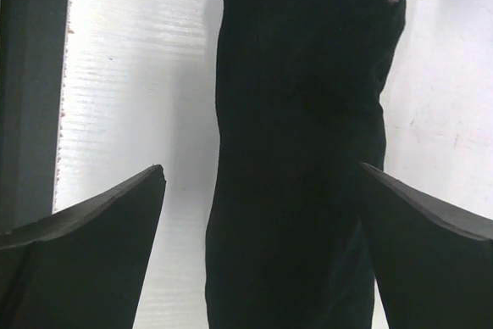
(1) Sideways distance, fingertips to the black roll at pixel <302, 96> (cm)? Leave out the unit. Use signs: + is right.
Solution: 2.2
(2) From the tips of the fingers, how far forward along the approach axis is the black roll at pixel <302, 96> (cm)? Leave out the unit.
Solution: 3.6
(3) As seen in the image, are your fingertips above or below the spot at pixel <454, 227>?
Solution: above
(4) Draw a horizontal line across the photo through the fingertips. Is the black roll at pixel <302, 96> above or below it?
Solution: above
